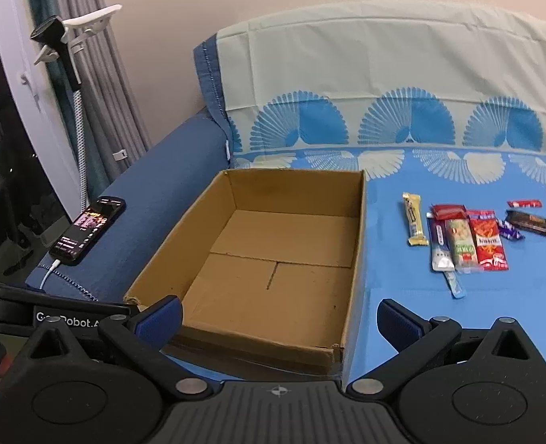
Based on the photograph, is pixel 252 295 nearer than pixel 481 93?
Yes

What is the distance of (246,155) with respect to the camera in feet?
2.783

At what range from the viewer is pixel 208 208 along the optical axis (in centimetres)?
56.1

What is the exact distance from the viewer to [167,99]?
103.7cm

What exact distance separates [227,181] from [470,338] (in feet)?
1.843

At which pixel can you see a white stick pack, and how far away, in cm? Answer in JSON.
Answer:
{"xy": [440, 247], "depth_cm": 47.4}

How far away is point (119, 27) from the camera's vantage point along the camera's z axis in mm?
870

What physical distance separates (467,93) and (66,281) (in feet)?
3.123

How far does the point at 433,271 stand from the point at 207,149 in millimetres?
585

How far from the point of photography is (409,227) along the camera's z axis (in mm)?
523

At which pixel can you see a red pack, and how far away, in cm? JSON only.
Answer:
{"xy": [488, 241], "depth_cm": 44.7}

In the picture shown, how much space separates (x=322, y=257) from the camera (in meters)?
0.492

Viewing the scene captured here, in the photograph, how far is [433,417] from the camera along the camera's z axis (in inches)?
1.63

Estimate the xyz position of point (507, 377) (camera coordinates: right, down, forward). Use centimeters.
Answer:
(5.4, 3.6, 4.6)

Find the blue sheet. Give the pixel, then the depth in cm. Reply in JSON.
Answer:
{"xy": [483, 301], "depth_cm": 37.2}

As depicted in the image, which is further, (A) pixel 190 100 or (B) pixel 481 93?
(A) pixel 190 100

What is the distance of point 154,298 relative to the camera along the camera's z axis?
40.9cm

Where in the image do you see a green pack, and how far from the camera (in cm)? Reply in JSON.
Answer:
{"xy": [463, 245], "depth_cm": 44.4}

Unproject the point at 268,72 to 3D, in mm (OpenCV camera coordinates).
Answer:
(-15, -399, 732)

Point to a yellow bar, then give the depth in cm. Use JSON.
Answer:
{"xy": [415, 218], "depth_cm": 52.0}

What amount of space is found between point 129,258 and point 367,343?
15.31 inches

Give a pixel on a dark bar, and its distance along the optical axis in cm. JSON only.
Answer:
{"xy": [530, 223], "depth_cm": 44.5}

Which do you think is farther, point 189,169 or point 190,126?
point 190,126
